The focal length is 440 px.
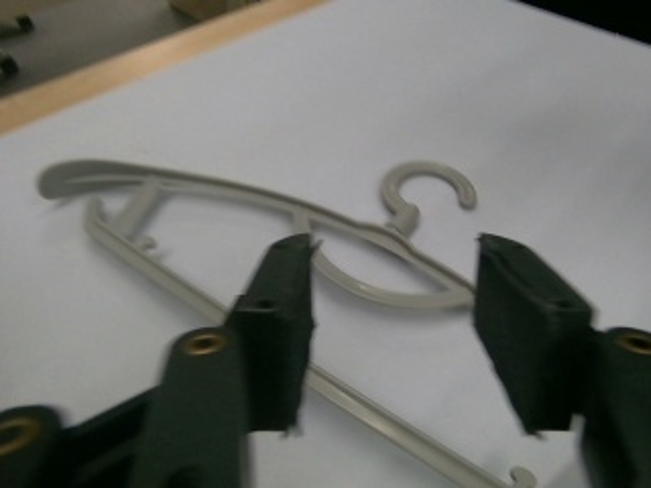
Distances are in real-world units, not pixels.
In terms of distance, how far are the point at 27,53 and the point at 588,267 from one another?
6.665ft

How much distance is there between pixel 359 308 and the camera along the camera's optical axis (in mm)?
246

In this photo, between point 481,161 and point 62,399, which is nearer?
point 62,399

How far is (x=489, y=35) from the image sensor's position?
1.466ft

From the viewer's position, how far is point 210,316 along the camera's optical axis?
24.7cm

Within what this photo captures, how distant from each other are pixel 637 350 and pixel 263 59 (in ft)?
1.395

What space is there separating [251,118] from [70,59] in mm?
1651

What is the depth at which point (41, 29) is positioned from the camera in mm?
1807

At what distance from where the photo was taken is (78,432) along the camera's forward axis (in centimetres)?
6.4

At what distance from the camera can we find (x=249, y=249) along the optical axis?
276 millimetres

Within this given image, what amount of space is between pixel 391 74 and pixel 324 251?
0.218m

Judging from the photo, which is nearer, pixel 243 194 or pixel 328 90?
pixel 243 194

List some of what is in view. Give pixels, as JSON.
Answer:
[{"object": "hanger", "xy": [403, 216]}]

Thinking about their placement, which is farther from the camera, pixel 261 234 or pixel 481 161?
pixel 481 161

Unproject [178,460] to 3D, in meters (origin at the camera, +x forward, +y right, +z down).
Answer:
(0.052, -0.017, 0.025)

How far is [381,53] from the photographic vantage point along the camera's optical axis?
1.409ft

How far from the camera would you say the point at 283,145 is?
341 millimetres

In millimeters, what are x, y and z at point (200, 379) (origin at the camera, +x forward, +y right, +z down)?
(65, -18, 20)
